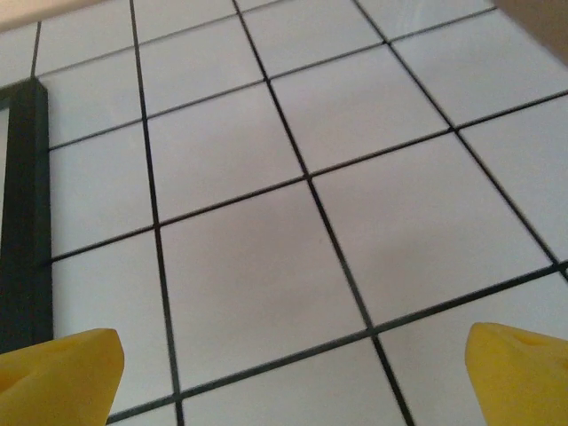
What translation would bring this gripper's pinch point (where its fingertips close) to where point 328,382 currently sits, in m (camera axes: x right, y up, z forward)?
(0.019, -0.043, 0.070)

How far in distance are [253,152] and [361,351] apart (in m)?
0.14

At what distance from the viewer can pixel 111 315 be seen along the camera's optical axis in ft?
0.64

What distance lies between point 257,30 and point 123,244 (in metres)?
0.22

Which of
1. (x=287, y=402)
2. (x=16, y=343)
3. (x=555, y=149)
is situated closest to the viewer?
(x=287, y=402)

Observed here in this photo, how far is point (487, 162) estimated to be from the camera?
0.21 metres

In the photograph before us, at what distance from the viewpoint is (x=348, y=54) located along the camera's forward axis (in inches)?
10.90

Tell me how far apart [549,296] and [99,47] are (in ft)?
1.30

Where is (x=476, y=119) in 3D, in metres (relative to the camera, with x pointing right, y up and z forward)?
(0.125, 0.063, 0.226)

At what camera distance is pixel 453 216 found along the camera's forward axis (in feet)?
0.64

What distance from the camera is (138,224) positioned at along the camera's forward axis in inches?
8.70

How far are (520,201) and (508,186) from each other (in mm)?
11

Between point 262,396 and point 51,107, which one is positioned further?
point 51,107

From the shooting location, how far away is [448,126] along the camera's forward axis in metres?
0.23

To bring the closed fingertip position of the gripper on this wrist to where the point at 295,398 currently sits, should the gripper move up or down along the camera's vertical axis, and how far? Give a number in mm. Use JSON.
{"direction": "down", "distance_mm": 50}

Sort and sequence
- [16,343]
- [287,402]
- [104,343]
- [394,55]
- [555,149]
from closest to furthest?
[104,343]
[287,402]
[16,343]
[555,149]
[394,55]

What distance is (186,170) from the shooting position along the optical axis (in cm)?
23.8

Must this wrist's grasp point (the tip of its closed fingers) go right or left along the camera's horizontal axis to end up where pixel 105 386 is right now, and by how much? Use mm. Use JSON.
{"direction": "left", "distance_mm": 47}

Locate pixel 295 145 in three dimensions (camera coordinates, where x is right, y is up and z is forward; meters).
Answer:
(0.008, 0.048, 0.236)

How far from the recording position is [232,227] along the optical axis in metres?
0.21

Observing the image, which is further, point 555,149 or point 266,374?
point 555,149

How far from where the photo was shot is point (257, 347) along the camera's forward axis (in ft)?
0.57

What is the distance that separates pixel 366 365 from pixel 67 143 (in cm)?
26.4

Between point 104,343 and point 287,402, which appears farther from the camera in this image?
point 287,402

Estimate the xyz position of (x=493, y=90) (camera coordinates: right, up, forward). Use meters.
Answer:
(0.143, 0.086, 0.236)

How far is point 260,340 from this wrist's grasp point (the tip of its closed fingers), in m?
0.09

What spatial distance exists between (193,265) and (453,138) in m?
0.18
